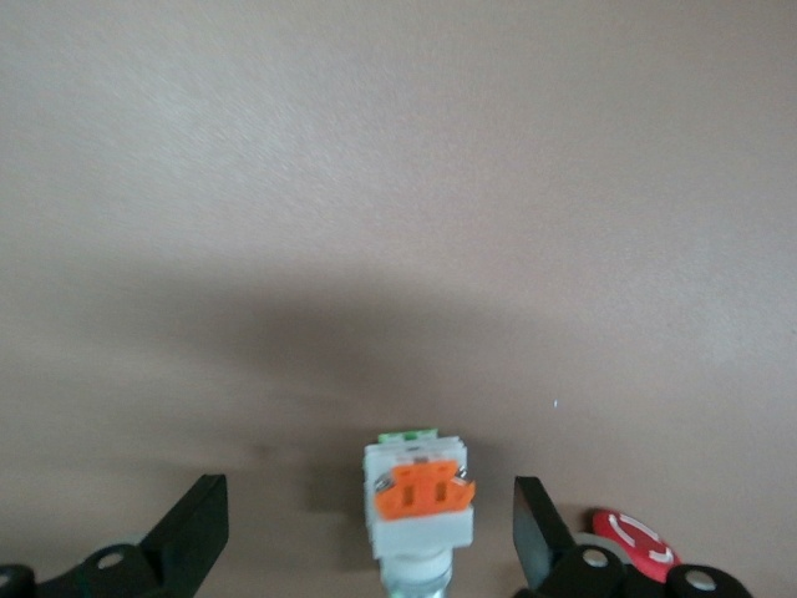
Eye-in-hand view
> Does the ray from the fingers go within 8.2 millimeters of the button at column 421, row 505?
no
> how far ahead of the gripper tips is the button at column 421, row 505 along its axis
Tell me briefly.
Roughly 8 millimeters ahead of the tips.
